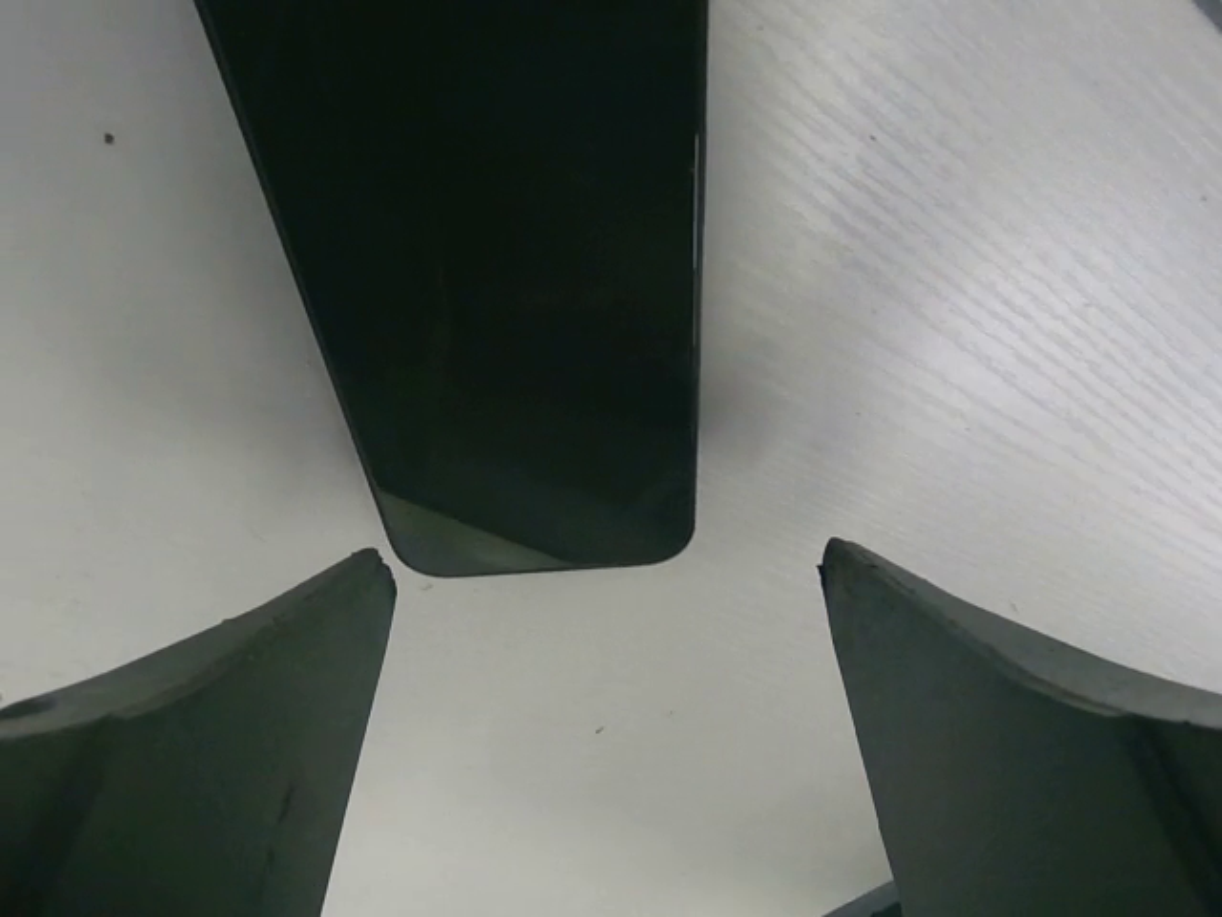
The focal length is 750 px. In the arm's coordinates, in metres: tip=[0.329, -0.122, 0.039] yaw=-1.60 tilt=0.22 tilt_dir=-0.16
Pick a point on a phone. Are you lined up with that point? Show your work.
Phone: at (482, 167)
Going straight down, the gripper lands at: (604, 494)
Offset right in the picture ≈ -0.019 m
Offset up in the picture ≈ 0.070 m
Picture right, in the arm's axes = (cos(yaw), sin(yaw)) = (cos(-1.60), sin(-1.60)) = (-0.029, -1.000)
Picture up, in the arm's axes = (-sin(yaw), cos(yaw)) = (1.000, -0.029)
Move = offset right × picture right + offset up × picture up = -0.019 × (-0.029, -1.000) + 0.070 × (1.000, -0.029) = (0.071, 0.017) m
Target = tip + move = (0.329, -0.122) + (0.071, 0.017) = (0.400, -0.105) m
Distance to move = √(0.071² + 0.017²) = 0.073 m
Lined up (within 0.02 m)? 0.073 ≥ 0.02, so no
